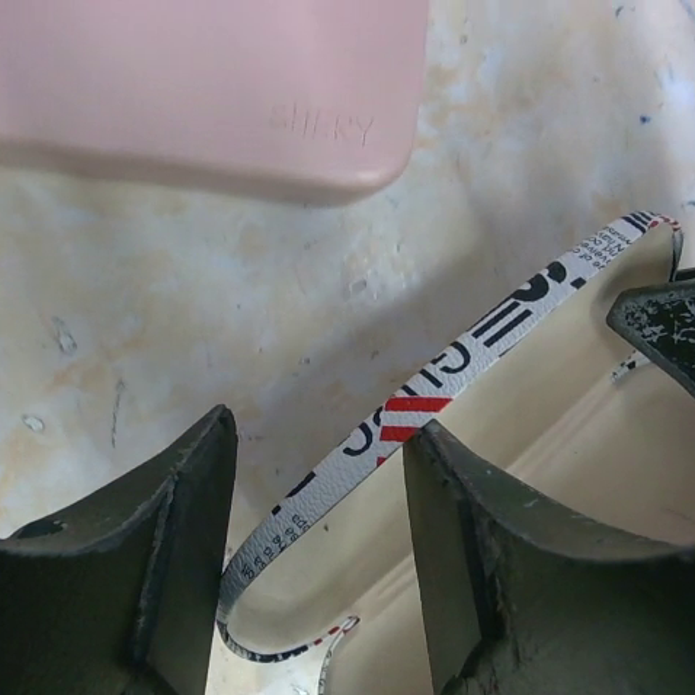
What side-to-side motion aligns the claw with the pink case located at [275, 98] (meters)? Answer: Left: 0.01 m.
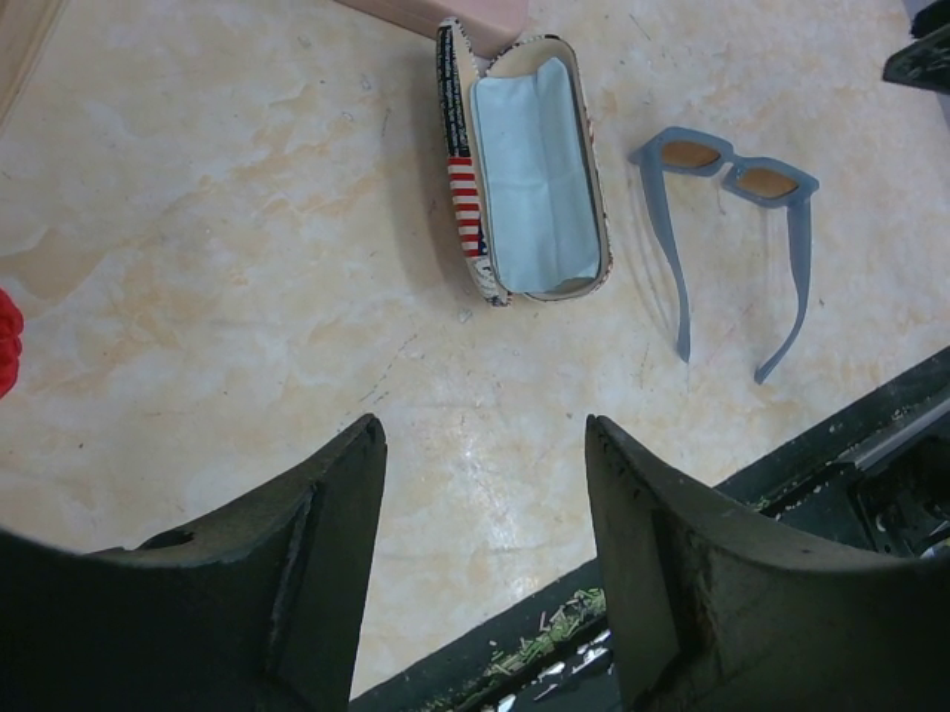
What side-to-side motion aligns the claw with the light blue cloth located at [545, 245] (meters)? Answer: Right: 0.03 m.
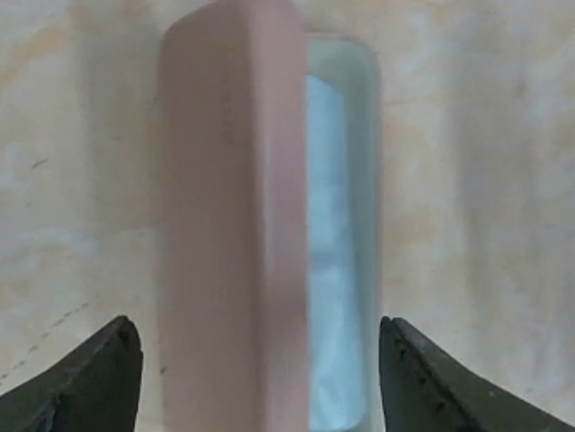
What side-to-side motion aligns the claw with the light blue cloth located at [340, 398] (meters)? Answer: Right: 0.03 m.
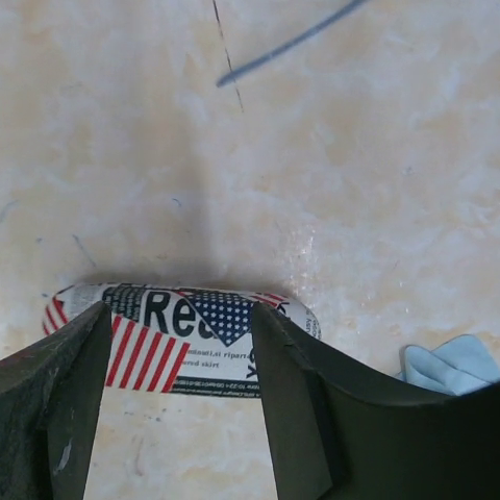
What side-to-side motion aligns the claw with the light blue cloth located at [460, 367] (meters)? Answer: Right: 0.17 m.
